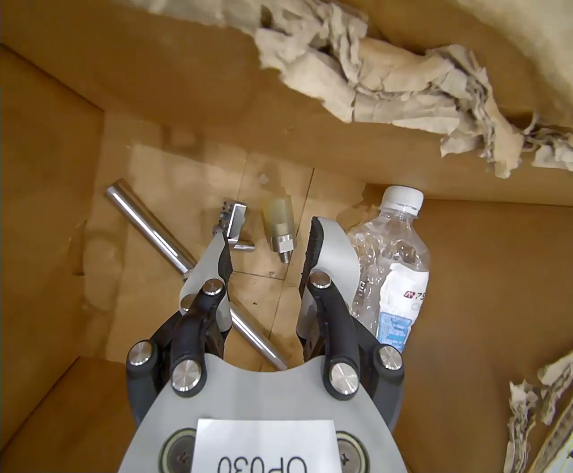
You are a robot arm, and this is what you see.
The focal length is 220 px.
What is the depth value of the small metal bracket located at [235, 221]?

Roughly 16.8 cm.

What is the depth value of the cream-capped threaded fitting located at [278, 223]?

Roughly 17.6 cm.

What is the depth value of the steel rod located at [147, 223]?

Roughly 16.8 cm.

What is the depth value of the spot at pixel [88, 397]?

Roughly 16.1 cm.

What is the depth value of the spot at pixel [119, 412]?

Roughly 15.8 cm.

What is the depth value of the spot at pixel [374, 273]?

Roughly 17.5 cm.

